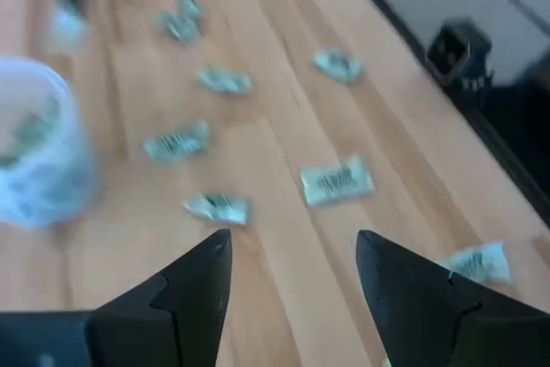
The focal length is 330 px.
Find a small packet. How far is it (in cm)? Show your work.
Position in the image: (334, 184)
Edges: (305, 188), (369, 173)
Span in pixels = sqrt((369 - 305)**2 + (188 - 173)**2) = 66 px
Physical span ~ 5.8 cm
Depth = focal length * physical span / span in pixels = 330 * 5.8 / 66 = 29.0 cm
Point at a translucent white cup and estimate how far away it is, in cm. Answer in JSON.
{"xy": [33, 194], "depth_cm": 20.5}
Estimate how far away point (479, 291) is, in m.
0.066
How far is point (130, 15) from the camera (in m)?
0.379
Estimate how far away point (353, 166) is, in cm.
28.6
